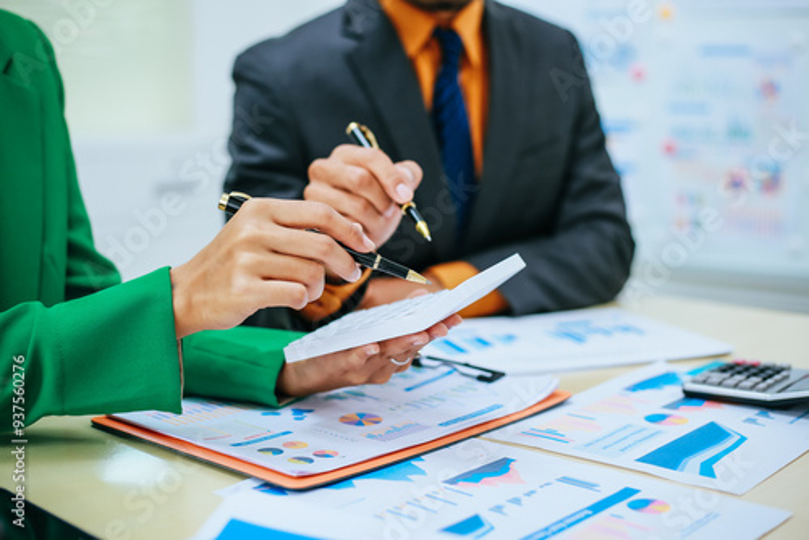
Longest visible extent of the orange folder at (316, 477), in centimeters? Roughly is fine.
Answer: 30
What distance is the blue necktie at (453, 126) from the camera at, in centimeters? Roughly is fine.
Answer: 134
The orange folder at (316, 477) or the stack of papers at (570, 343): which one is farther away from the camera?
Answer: stack of papers
